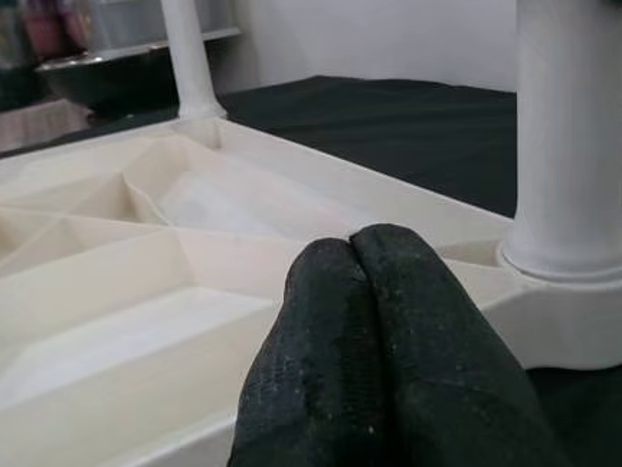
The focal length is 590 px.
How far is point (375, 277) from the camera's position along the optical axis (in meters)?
0.079

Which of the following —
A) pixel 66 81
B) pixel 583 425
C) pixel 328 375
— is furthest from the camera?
pixel 66 81

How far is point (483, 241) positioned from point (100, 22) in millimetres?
979

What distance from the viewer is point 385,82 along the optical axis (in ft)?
2.873

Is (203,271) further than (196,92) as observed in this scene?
No

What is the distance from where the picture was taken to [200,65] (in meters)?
0.624

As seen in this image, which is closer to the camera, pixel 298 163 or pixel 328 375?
pixel 328 375

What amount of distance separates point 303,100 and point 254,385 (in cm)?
80.3

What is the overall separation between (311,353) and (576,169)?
0.183 m

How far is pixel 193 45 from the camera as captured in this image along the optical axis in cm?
61.1

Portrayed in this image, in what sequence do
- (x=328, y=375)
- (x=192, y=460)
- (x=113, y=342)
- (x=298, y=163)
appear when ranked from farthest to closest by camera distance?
(x=298, y=163) → (x=113, y=342) → (x=192, y=460) → (x=328, y=375)

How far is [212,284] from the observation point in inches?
12.60

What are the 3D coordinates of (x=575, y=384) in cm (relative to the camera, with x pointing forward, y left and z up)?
(22.8, -10.2, -5.8)

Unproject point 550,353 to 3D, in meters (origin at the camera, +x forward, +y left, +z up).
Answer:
(0.234, -0.095, -0.047)

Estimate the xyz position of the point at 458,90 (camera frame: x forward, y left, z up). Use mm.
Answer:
(780, -200, 194)

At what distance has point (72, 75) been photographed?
1.076 m

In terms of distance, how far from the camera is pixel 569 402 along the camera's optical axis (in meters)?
0.220

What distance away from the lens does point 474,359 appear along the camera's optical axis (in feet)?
0.208

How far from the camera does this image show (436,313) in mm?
69

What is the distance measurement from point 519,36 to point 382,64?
0.680 metres

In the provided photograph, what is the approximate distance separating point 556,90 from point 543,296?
0.077m

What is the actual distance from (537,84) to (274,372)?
184mm

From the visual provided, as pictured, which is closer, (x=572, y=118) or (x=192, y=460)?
(x=192, y=460)
